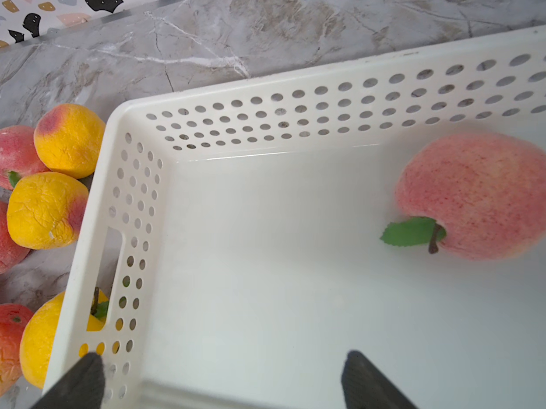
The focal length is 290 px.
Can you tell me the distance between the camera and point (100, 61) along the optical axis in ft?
1.20

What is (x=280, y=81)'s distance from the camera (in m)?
0.20

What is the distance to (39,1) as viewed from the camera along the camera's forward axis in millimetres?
402

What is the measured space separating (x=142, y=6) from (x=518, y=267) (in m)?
0.50

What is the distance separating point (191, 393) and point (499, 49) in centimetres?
28.1

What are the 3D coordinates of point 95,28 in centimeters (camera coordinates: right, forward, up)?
(-26.2, 39.2, 24.2)

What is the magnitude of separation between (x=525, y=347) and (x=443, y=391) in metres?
0.05

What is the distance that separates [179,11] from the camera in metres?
0.36

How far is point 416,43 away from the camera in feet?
0.92

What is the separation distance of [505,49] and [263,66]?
7.58 inches

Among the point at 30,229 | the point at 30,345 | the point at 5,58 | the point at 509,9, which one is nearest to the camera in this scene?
the point at 30,345

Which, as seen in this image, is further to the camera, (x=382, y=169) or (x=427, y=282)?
(x=382, y=169)

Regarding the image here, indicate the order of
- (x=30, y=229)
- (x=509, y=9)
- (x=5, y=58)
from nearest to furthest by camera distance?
(x=30, y=229), (x=509, y=9), (x=5, y=58)

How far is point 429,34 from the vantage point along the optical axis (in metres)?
0.28

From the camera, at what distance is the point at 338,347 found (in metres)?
0.21

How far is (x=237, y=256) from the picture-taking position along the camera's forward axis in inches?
9.64

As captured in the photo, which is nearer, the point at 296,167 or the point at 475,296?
the point at 475,296

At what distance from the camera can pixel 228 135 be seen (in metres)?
0.24

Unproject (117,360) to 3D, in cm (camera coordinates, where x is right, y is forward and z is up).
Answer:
(-11.4, 20.1, -10.7)

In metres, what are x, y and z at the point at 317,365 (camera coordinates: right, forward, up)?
(0.029, 0.214, -0.104)

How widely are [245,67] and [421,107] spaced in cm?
17.5

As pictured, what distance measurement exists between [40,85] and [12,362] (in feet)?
1.17

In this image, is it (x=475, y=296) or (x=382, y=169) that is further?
(x=382, y=169)
